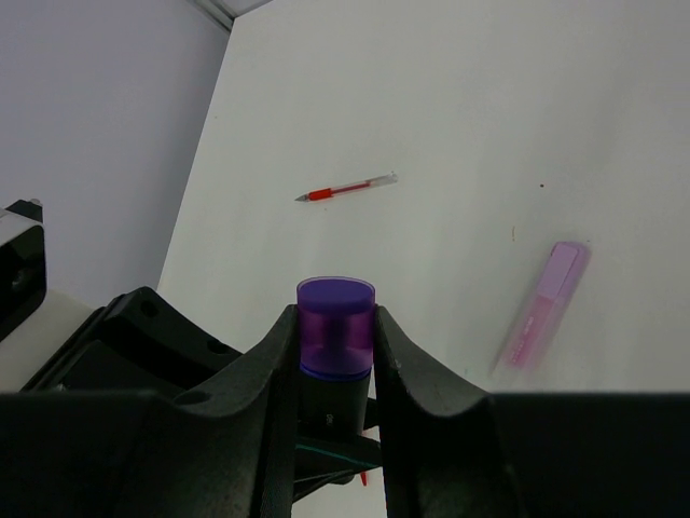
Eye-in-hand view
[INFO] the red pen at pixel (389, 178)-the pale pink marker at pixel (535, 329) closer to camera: pale pink marker
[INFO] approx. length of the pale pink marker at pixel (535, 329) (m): 0.101
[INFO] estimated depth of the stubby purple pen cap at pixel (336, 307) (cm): 13.4
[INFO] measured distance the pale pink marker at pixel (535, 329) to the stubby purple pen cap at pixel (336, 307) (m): 0.226
